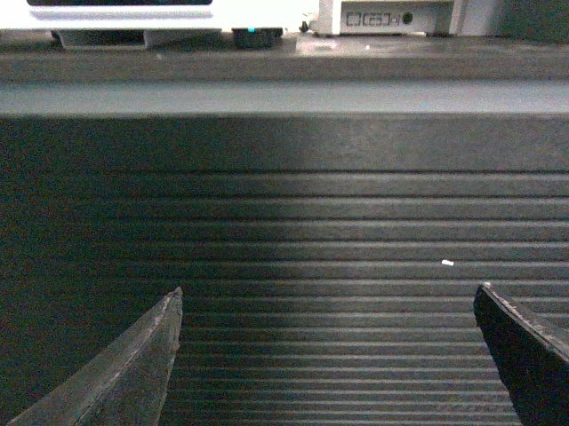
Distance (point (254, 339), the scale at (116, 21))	31.6 centimetres
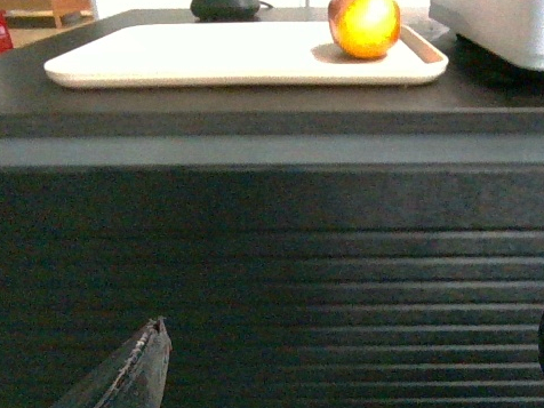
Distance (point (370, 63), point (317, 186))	14.9 centimetres
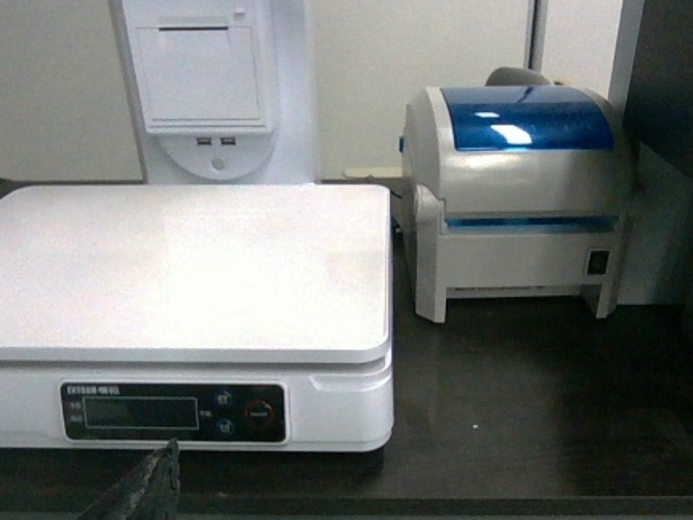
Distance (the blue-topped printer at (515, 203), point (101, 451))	34.0 centimetres
